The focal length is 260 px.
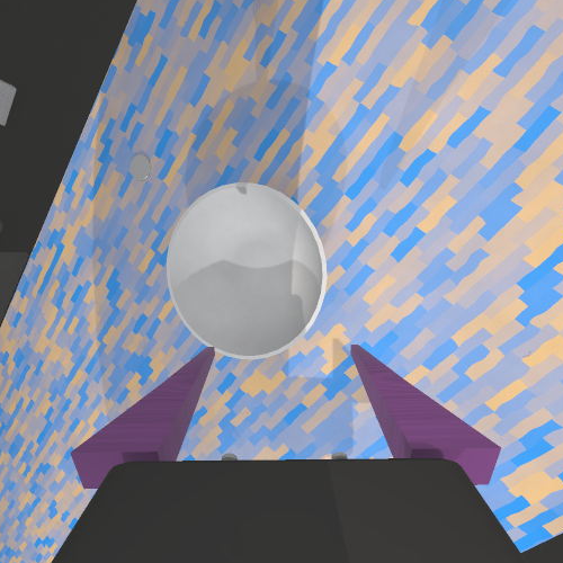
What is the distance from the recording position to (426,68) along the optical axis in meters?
0.18

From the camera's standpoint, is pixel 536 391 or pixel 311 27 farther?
pixel 311 27

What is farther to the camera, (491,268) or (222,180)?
(222,180)

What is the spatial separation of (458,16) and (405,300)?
0.19 m

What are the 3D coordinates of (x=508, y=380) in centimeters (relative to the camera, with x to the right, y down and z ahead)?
(16.2, 7.1, 18.4)

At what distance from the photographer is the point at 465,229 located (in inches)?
7.29

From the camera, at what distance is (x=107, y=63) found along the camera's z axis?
1417mm

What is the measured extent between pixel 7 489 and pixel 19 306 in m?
0.32

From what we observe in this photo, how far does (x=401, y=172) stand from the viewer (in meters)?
0.20

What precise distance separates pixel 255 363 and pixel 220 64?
10.42 inches

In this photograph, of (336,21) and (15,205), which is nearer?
(336,21)

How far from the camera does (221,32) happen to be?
8.94 inches

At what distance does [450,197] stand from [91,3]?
2.16 meters

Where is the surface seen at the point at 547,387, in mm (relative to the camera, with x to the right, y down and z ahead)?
(183, 74, 177)

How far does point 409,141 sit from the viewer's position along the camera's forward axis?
0.628ft

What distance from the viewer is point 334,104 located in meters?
0.20

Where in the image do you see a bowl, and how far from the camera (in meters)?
(247, 270), 0.234 meters

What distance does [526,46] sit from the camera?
0.553ft

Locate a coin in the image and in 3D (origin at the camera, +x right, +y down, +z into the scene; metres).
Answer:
(140,167), at (-0.141, -0.112, 0.262)
